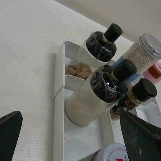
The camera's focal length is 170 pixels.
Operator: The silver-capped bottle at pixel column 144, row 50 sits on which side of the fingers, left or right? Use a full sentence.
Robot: For alignment with the silver-capped bottle at pixel column 144, row 50, the direction of travel is right.
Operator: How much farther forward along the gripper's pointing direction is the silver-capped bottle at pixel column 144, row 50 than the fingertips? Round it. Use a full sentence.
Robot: Along the tool axis, the silver-capped bottle at pixel column 144, row 50 sits beyond the tool tip by 18 cm.
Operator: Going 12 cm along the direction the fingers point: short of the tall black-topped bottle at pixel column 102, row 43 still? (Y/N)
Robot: Y.
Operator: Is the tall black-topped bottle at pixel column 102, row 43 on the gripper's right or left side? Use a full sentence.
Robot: To bring the tool in line with the tall black-topped bottle at pixel column 102, row 43, nudge it right.
